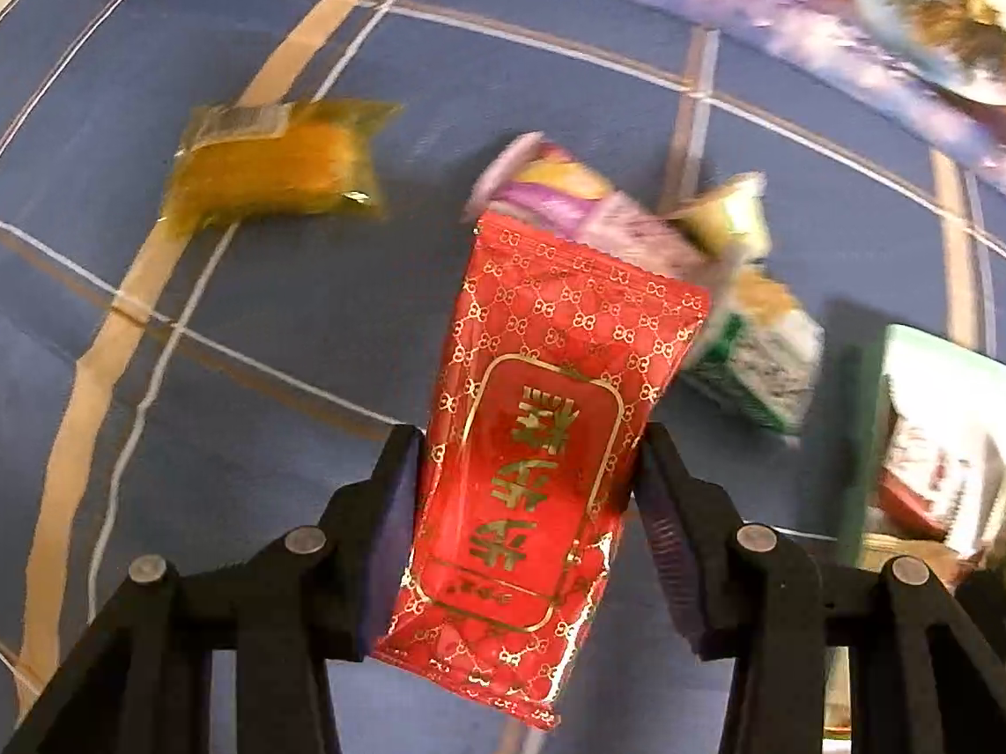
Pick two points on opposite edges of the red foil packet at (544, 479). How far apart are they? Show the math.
Physical size ≈ 4.5 cm
Opposite edges: (427, 436), (623, 508)
Size in pixels = √((623 - 427)² + (508 - 436)²) = 209 px
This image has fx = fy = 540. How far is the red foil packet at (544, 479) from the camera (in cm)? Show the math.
Depth = focal length · physical size / size in pixels = 540 · 4.5 / 209 = 11.6 cm
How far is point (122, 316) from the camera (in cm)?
20.7
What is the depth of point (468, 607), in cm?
10.1
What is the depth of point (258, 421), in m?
0.20
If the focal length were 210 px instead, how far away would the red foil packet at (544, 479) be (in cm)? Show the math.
Depth = focal length · physical size / size in pixels = 210 · 4.5 / 209 = 4.5 cm
